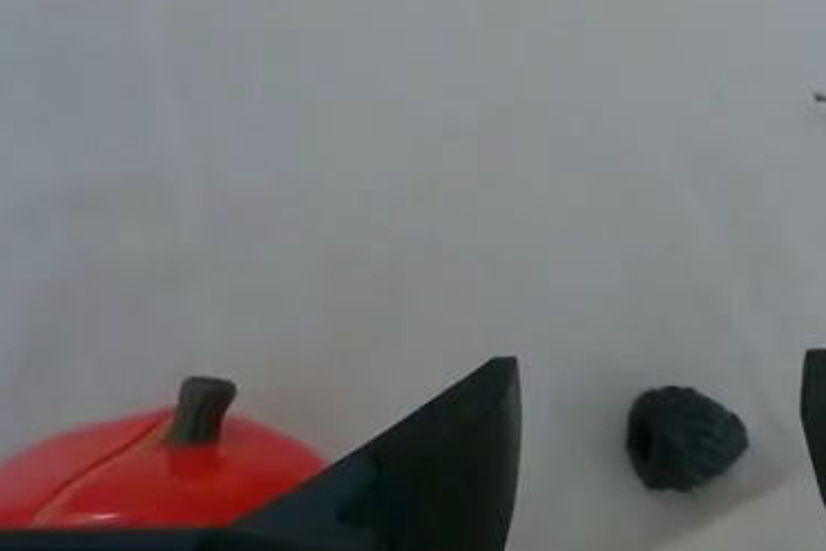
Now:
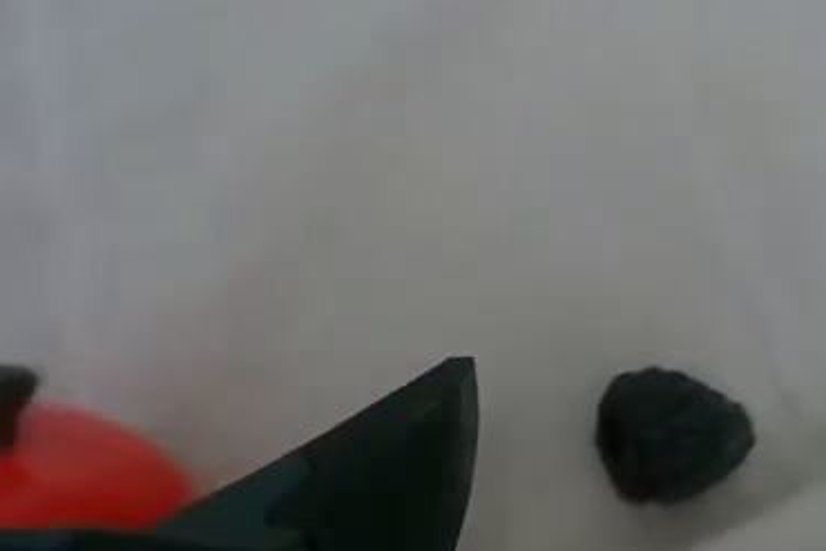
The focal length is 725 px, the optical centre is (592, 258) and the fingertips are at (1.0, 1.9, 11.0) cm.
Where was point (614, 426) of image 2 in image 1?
[642, 432]
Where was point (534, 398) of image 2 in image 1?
[578, 410]
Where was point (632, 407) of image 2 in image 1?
[657, 417]
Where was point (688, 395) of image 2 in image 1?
[699, 408]
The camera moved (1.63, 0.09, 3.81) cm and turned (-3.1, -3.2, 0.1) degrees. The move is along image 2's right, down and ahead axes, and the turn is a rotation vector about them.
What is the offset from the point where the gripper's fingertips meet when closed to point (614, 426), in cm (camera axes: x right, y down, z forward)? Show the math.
Same point in image 1: (642, 432)
Lens distortion: small
Corrected for the turn = (642, 432) rotated by (3.1, 3.2, -0.1) degrees = (682, 392)
Disparity in x = 682 − 614 = 68 px
Pixels from centre = 682 − 592 = 90 px
Depth = (focal length × move right − pixels from centre × move ahead) ÷ disparity = (725 × 1.63 − 90 × 3.81) ÷ 68 = (1181.75 − 342.9) ÷ 68 = 838.85 ÷ 68 = 12.3 cm
Right of the camera = (x − centre x) × depth ÷ focal length = (614 − 592) × 12.3 ÷ 725 = 0.4 cm
Down from the camera = (y − centre y) × depth ÷ focal length = (426 − 258) × 12.3 ÷ 725 = 2.9 cm
From the fingertips = (right, down, depth) − fingertips = (0.4, 2.9, 12.3) − (1.0, 1.9, 11.0) = (-0.6, 1.0, 1.3) cm
Between the fingers? maybe
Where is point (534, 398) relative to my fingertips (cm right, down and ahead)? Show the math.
Same point in image 1: (578, 410)
Lens distortion: small
Corrected for the turn = (578, 410) rotated by (3.1, 3.2, -0.1) degrees = (619, 370)
Disparity in x = 619 − 534 = 85 px
Pixels from centre = 619 − 592 = 27 px
Depth = (focal length × move right − pixels from centre × move ahead) ÷ disparity = (725 × 1.63 − 27 × 3.81) ÷ 85 = (1181.75 − 102.87) ÷ 85 = 1078.88 ÷ 85 = 12.7 cm
Right of the camera = (x − centre x) × depth ÷ focal length = (534 − 592) × 12.7 ÷ 725 = -1.0 cm
Down from the camera = (y − centre y) × depth ÷ focal length = (398 − 258) × 12.7 ÷ 725 = 2.5 cm
From the fingertips = (right, down, depth) − fingertips = (-1.0, 2.5, 12.7) − (1.0, 1.9, 11.0) = (-2.0, 0.6, 1.7) cm
Between the fingers? maybe
